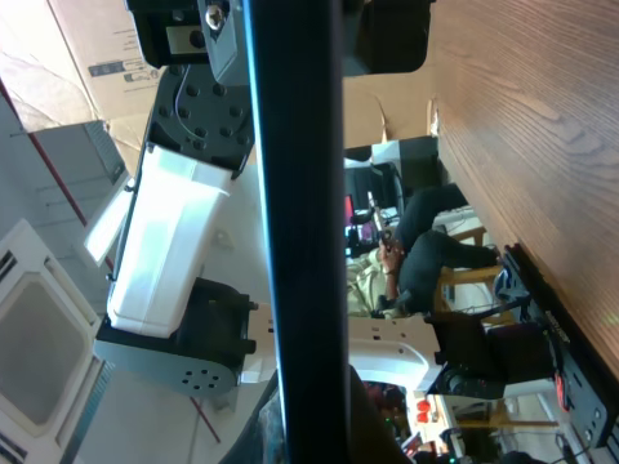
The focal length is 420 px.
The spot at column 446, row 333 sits 43.8 centimeters from the camera.
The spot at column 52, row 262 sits 243.9 centimeters from the camera.
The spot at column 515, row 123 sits 49.6 centimeters from the camera.
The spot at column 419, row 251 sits 177.2 centimeters from the camera.
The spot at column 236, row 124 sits 23.3 centimeters from the camera.
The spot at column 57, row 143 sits 348.9 centimeters from the camera.
